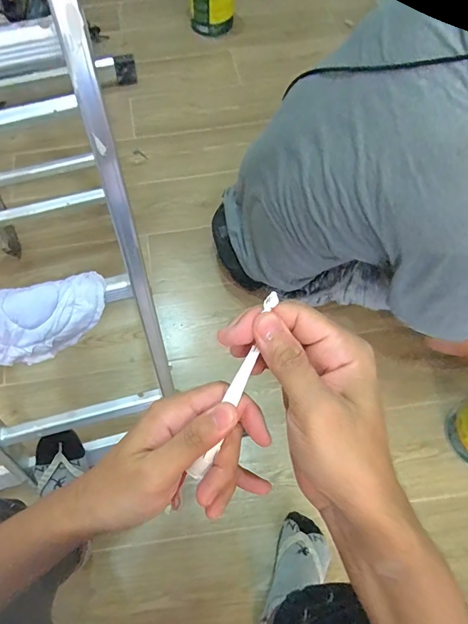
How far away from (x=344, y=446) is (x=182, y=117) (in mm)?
1478

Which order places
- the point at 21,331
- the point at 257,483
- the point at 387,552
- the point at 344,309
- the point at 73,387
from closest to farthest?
1. the point at 387,552
2. the point at 257,483
3. the point at 21,331
4. the point at 73,387
5. the point at 344,309

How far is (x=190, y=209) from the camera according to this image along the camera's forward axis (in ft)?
4.082

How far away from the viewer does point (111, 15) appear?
1.745 metres

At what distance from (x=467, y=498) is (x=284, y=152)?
30.82 inches

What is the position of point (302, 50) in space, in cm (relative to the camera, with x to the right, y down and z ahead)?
(22.6, -88.8, 156.5)

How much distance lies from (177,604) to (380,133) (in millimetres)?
874

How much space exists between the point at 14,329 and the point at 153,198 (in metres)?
0.856

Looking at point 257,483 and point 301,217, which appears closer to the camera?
point 257,483

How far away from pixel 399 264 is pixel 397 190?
12.0cm

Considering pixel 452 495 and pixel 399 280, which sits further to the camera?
pixel 452 495

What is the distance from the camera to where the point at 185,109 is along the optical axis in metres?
1.486

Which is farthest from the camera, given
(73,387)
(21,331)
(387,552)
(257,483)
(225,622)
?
(73,387)

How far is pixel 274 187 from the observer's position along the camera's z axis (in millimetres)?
801

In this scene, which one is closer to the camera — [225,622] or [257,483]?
[257,483]

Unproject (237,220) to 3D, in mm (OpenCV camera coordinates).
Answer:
(3, -215, 1025)

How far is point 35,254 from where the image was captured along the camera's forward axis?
43.18 inches

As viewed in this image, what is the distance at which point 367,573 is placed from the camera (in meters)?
0.234

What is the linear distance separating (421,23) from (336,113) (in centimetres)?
13.6

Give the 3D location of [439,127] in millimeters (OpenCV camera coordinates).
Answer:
(272, -242, 615)

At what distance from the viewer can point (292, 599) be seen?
1.974 ft

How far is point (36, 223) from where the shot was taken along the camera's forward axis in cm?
108.5

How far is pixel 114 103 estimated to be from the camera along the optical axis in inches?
57.12
